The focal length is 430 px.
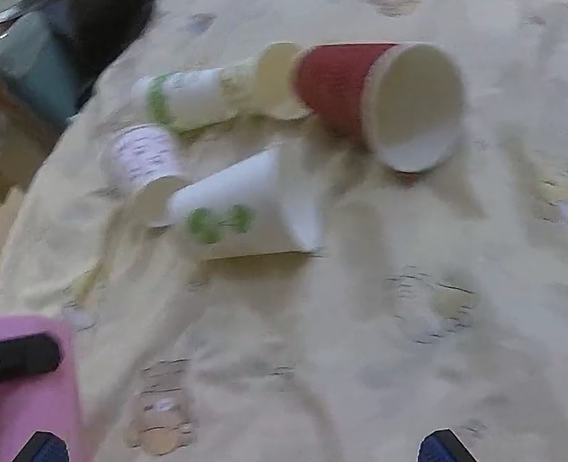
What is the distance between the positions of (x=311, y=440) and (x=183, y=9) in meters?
0.627

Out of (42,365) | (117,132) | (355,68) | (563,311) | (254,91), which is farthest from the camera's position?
(117,132)

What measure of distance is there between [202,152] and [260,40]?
18.1 cm

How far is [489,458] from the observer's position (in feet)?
0.543

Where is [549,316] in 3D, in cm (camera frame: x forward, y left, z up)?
(19.3, -14.1, -3.8)

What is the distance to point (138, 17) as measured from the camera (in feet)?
2.732

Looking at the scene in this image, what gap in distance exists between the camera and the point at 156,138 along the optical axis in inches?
13.90

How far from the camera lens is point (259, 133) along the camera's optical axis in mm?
381

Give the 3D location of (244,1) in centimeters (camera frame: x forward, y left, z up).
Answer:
(55.4, 4.7, 33.2)

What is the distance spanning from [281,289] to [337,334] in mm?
52

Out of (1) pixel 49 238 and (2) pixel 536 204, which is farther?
(1) pixel 49 238

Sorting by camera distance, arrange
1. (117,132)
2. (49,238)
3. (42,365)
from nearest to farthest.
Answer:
(42,365)
(49,238)
(117,132)

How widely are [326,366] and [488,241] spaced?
0.119 metres

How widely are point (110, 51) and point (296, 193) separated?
0.595 metres

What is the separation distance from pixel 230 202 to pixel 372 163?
113 millimetres

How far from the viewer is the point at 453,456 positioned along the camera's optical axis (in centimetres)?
8.8

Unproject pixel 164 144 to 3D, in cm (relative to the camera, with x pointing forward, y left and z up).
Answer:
(35.2, 9.9, 7.6)

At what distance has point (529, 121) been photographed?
0.262 metres

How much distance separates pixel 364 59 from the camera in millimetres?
255

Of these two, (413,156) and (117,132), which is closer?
(413,156)

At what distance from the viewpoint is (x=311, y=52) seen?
1.066 ft

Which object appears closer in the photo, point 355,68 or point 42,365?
point 42,365

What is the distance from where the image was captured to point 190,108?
0.385m
